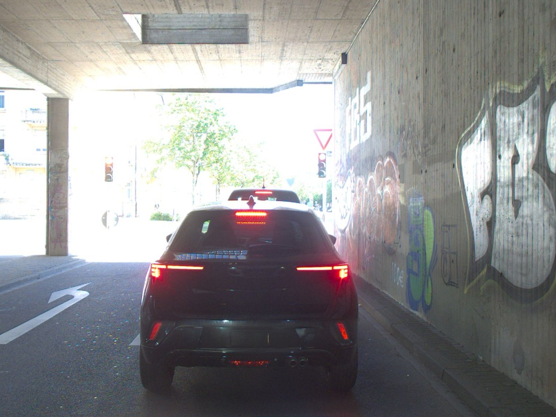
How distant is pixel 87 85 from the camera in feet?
54.4

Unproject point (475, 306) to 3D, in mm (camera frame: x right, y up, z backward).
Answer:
(2025, -963, -5936)

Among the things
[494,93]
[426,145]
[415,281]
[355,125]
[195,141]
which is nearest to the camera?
[494,93]

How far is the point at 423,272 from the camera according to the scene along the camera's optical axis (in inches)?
298

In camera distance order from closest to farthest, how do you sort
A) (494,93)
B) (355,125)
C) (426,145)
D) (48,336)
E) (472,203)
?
(494,93)
(472,203)
(48,336)
(426,145)
(355,125)

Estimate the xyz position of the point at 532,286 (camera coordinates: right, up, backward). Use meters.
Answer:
(2.03, -0.59, -4.60)

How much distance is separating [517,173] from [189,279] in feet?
9.40

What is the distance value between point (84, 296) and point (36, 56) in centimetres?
621

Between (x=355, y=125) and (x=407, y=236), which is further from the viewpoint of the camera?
(x=355, y=125)

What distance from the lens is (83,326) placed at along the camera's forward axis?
7212 mm

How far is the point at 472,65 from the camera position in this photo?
5.83m

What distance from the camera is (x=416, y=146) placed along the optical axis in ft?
26.0

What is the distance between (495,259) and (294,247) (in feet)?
6.89

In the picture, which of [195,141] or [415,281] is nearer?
[415,281]

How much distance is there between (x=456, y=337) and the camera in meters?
6.35

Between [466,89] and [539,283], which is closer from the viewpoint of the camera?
[539,283]

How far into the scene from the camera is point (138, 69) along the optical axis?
14823 millimetres

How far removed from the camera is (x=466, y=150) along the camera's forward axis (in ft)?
19.8

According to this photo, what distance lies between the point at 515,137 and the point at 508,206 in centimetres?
58

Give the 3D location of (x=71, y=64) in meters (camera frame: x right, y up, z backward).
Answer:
(-5.08, 3.37, -14.16)

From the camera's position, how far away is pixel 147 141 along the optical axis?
182ft

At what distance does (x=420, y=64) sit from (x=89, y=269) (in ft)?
29.1

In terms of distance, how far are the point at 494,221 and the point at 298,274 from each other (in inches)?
84.8
